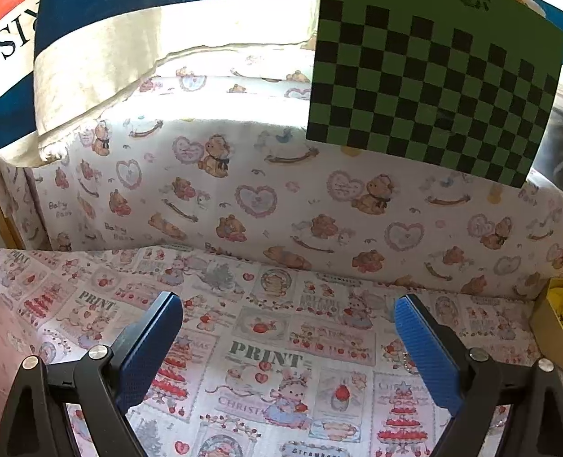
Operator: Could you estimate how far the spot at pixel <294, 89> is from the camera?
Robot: ~262 millimetres
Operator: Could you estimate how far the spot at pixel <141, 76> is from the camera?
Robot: ~122 millimetres
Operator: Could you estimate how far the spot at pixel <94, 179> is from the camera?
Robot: ~248 millimetres
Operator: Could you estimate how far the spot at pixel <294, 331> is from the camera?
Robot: ~206 millimetres
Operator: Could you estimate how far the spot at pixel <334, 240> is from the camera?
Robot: ~235 millimetres
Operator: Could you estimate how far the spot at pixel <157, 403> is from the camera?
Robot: ~148 millimetres
